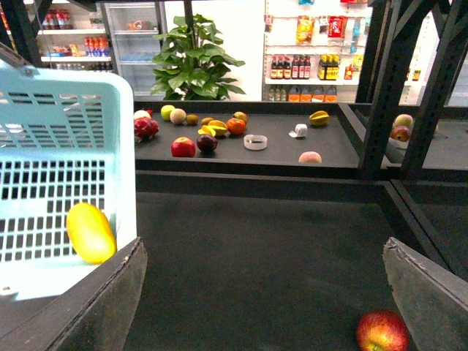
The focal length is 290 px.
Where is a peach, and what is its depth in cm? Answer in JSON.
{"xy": [309, 158], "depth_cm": 102.6}
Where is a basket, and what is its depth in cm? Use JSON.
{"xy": [74, 183], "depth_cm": 48.9}
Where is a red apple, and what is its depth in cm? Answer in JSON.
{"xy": [382, 332], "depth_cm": 46.2}
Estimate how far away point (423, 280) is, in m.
0.079
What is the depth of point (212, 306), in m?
0.580
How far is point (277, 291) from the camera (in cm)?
60.7
